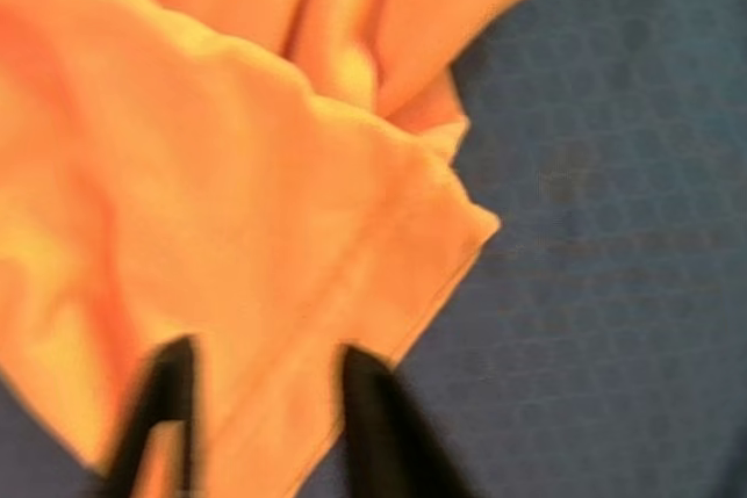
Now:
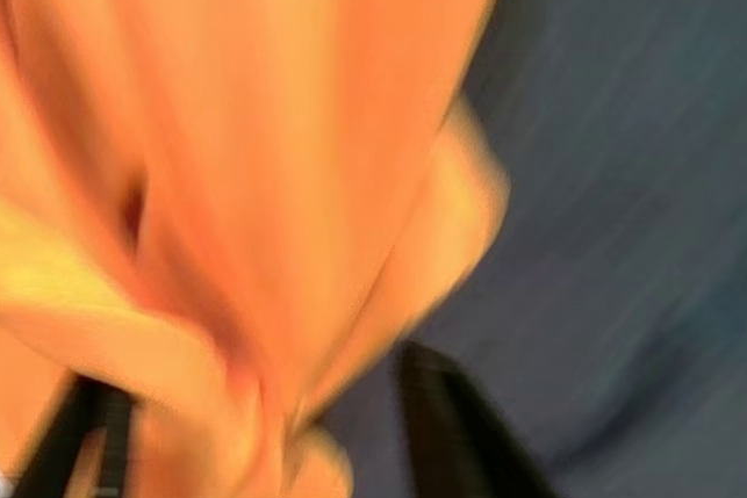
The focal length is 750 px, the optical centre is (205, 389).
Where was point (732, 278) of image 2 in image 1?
out of view
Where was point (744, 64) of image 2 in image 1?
out of view
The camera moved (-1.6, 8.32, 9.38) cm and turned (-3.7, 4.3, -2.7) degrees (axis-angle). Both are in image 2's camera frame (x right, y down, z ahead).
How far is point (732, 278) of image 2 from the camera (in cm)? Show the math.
In image 1: out of view, so can't triangulate
Depth by eye: about 13.3 cm
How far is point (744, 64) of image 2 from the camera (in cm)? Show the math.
In image 1: out of view, so can't triangulate
Depth by eye: about 12.1 cm
